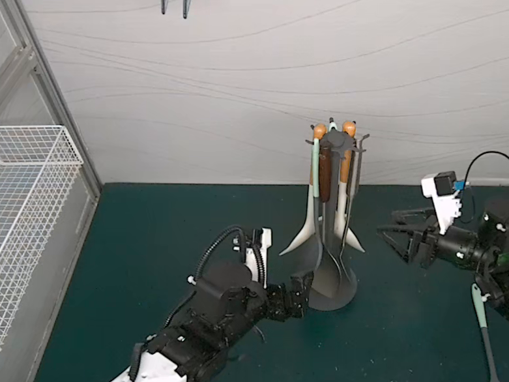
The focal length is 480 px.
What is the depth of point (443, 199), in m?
0.733
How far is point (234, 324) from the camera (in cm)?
63.1
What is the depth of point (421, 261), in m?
0.748
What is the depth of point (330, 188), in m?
0.790
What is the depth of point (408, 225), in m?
0.746
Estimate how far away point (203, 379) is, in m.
0.579
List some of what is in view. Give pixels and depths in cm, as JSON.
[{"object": "steel turner wood handle", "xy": [330, 143], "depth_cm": 73.7}]
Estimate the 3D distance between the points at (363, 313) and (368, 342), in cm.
9.1
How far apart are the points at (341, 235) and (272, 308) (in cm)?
27.0
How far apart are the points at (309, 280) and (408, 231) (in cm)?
17.2
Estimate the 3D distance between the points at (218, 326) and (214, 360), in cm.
4.1
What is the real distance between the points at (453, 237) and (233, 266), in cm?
34.9
